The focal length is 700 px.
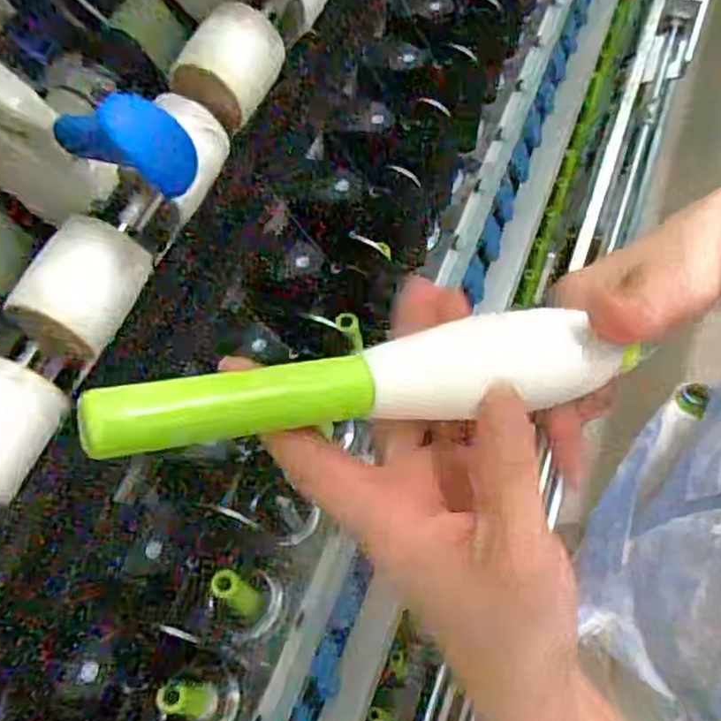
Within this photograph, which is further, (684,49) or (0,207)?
(684,49)

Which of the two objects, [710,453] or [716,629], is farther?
[710,453]

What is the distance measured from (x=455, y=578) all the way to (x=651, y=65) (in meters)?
1.374

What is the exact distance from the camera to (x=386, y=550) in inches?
8.85

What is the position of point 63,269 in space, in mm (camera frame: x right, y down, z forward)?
(-114, -35, 284)

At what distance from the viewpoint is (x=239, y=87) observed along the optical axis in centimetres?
34.6

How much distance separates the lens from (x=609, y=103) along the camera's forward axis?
1310mm

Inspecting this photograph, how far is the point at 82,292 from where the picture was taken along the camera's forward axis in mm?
285

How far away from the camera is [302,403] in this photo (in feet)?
0.702

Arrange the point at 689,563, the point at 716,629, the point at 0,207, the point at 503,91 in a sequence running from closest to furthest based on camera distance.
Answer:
the point at 0,207 < the point at 716,629 < the point at 689,563 < the point at 503,91

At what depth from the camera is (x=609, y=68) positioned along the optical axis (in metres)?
1.288

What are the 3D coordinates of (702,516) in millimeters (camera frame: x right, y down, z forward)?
(194, 89, 380)

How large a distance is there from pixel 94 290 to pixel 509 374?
0.543 feet

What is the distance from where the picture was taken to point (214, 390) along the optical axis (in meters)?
0.202

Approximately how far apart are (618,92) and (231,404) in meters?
1.331

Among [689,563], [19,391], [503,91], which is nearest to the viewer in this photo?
[19,391]

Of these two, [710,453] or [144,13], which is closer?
[144,13]

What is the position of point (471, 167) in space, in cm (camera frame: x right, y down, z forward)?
(10.6, -18.0, 66.7)

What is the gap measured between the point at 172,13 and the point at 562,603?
1.086 ft

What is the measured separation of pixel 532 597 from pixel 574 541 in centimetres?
38.8

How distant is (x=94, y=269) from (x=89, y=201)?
29 millimetres

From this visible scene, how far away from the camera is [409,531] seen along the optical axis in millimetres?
225

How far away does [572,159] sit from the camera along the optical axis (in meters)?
1.291
